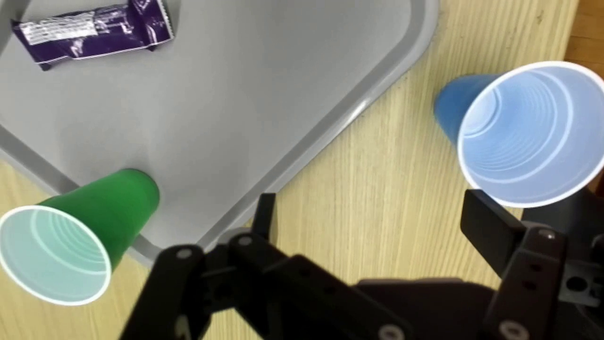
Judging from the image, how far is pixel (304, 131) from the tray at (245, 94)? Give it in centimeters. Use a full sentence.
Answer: distance from pixel (304, 131) to the tray at (245, 94) is roughly 6.7 cm
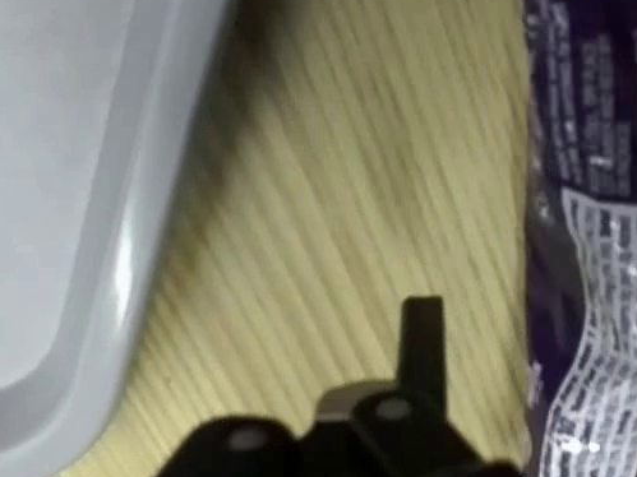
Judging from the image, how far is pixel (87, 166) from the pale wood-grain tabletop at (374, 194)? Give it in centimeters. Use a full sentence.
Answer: distance from pixel (87, 166) to the pale wood-grain tabletop at (374, 194) is roughly 6.2 cm
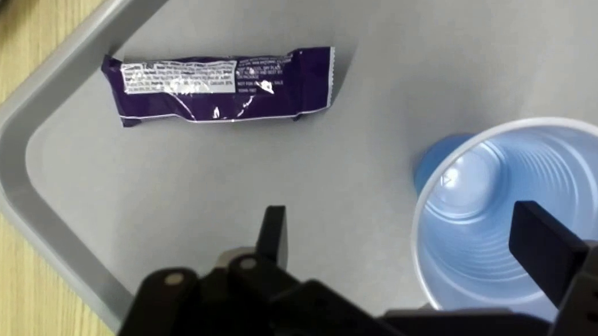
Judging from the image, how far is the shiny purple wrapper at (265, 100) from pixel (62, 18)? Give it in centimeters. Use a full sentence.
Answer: distance from the shiny purple wrapper at (265, 100) to pixel (62, 18) is roughly 14.7 cm
